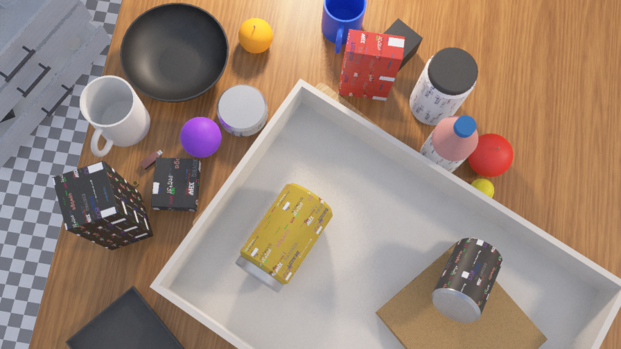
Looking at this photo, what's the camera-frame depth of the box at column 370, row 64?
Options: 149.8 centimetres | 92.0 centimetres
92.0 centimetres
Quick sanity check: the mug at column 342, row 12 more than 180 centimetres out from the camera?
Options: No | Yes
No
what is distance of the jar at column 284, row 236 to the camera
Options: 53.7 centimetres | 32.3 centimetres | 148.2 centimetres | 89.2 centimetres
89.2 centimetres
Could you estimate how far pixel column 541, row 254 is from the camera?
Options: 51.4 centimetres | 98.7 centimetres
98.7 centimetres
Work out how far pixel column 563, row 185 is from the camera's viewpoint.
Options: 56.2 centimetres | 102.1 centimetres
102.1 centimetres
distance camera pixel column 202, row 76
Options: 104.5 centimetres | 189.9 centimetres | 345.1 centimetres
104.5 centimetres
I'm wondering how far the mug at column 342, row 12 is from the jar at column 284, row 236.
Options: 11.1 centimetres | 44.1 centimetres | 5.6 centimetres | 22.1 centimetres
44.1 centimetres
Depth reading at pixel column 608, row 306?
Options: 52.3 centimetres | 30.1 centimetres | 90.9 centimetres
90.9 centimetres
